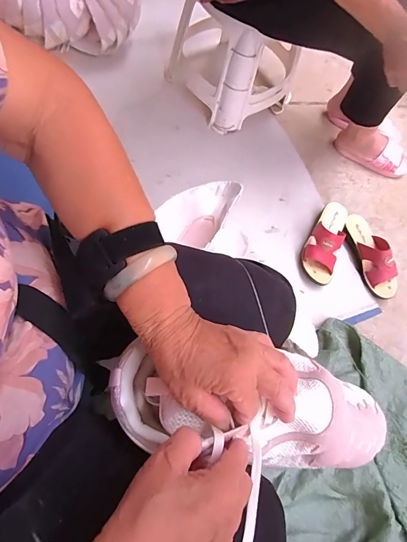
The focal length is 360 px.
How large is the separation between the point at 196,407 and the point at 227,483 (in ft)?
0.19

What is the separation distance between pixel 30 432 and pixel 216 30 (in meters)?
1.17

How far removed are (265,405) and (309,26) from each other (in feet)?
2.40

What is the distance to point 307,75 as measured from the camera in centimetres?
111.0

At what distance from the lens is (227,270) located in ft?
1.31

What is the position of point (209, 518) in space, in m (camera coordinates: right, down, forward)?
(0.003, 0.152, 0.221)

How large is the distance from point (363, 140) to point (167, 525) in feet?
3.29

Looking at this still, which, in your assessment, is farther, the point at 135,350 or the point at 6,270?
the point at 135,350

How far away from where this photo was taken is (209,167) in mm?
970

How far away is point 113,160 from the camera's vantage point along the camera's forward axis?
0.28 metres

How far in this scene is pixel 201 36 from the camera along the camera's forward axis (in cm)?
110.2

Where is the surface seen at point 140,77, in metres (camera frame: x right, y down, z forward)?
(-0.183, -0.560, 1.042)

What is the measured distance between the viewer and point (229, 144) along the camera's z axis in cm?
100.0

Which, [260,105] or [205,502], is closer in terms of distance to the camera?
[205,502]

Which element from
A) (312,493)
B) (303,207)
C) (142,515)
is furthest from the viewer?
(303,207)

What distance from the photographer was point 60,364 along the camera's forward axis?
1.081 feet

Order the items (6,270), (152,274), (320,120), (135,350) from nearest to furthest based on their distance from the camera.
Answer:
(6,270) < (152,274) < (135,350) < (320,120)

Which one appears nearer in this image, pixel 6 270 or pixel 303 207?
pixel 6 270

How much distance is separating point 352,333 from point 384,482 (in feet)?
1.01

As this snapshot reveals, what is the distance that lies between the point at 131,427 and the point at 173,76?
3.185 ft

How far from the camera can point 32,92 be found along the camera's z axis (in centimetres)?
23.9

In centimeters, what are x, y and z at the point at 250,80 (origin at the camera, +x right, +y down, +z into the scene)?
(11.6, -46.6, 87.8)

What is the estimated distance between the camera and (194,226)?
0.62m
